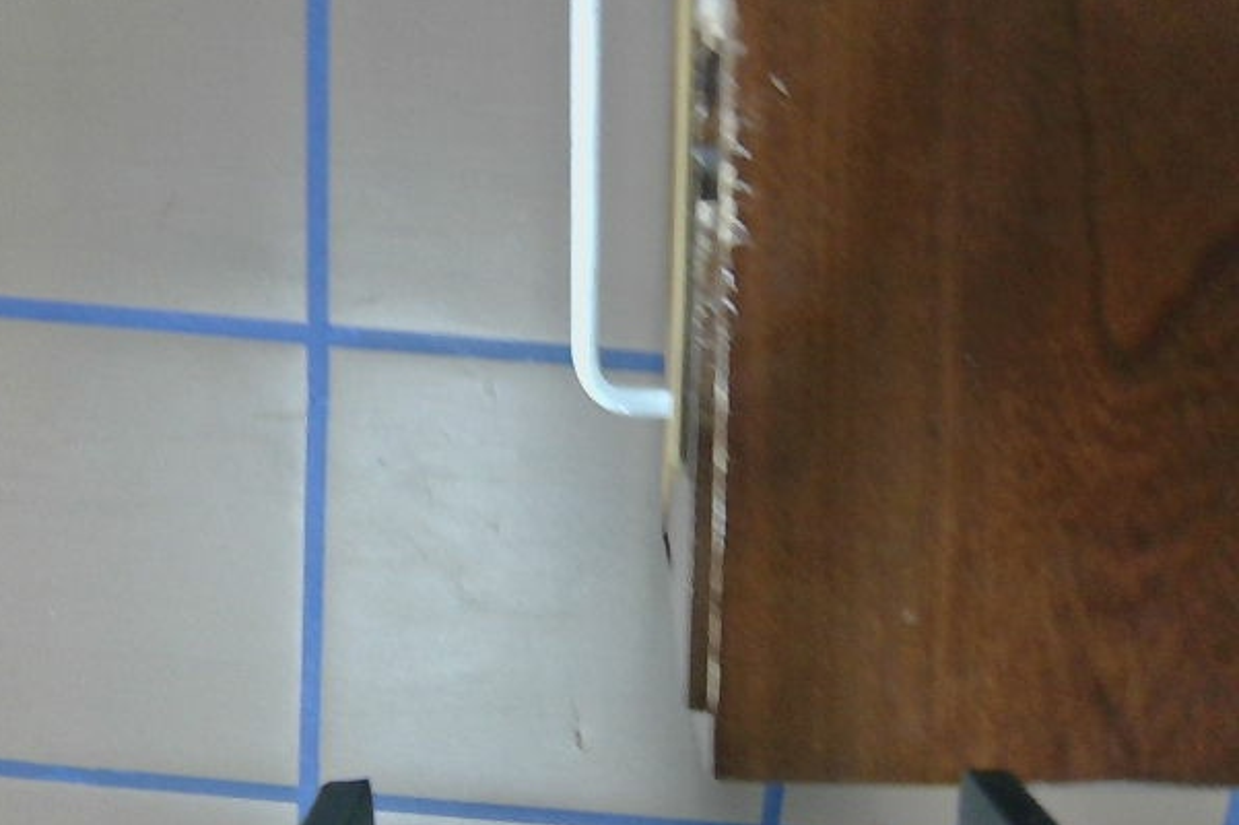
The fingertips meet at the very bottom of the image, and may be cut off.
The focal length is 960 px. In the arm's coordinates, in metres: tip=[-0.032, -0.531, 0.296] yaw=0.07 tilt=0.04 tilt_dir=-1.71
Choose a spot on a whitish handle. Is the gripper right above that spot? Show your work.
Whitish handle: pixel (646, 403)
Where the gripper would land: (620, 477)
Offset right in the image ≈ 0.006 m
Offset up in the image ≈ 0.050 m
Image right, in the arm's axes = (cos(yaw), sin(yaw)) = (cos(0.07), sin(0.07)) = (0.998, 0.070)
Image up, in the arm's axes = (-sin(yaw), cos(yaw)) = (-0.070, 0.998)
Move = offset right × image right + offset up × image up = 0.006 × (0.998, 0.070) + 0.050 × (-0.070, 0.998) = (0.002, 0.050) m
New position = tip + move = (-0.032, -0.531) + (0.002, 0.050) = (-0.030, -0.481) m
Distance to move = √(0.002² + 0.050²) = 0.050 m
Lined up (within 0.02 m)? 0.050 ≥ 0.02, so no
